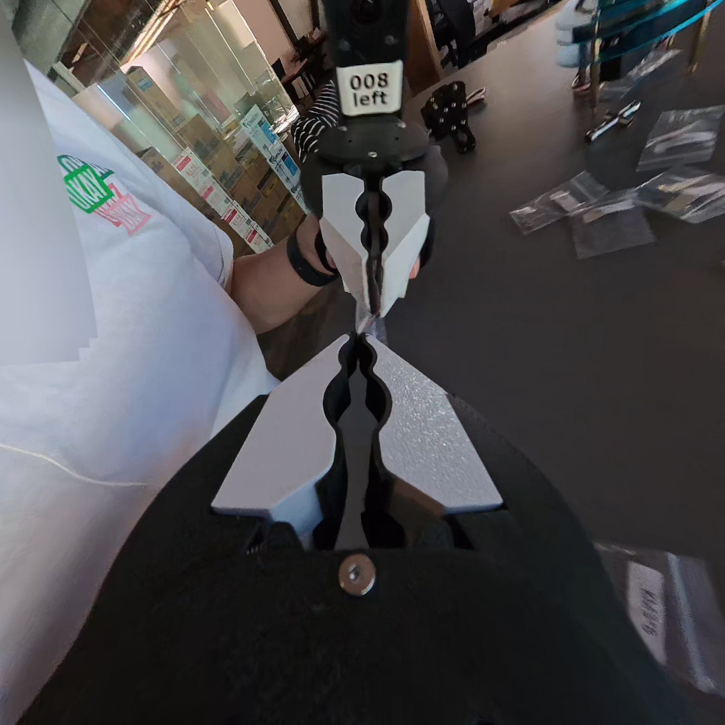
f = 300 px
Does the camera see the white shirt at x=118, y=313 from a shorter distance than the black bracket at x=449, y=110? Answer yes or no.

yes

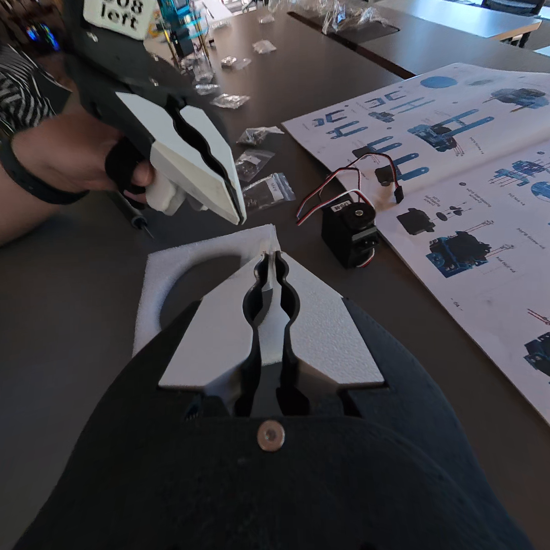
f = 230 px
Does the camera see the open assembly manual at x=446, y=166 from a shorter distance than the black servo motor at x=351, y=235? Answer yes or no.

no

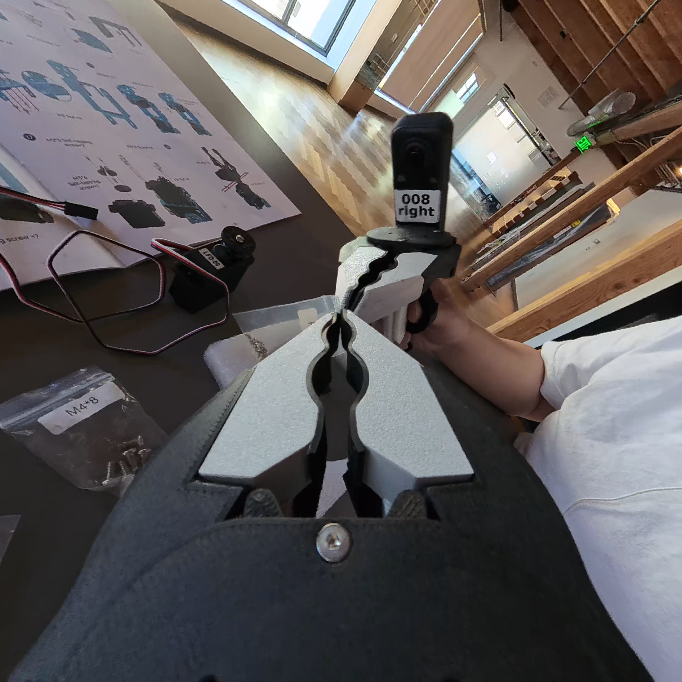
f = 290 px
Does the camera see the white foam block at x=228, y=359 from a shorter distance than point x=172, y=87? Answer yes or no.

yes

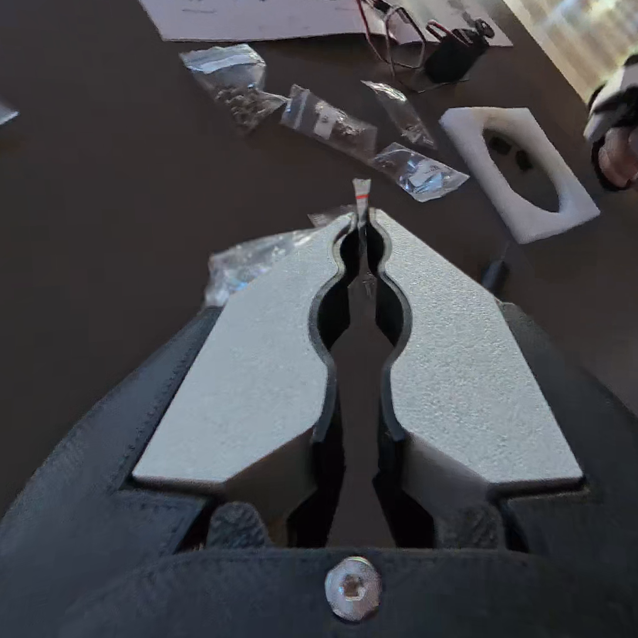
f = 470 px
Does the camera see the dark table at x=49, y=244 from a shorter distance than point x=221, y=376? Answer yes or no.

no

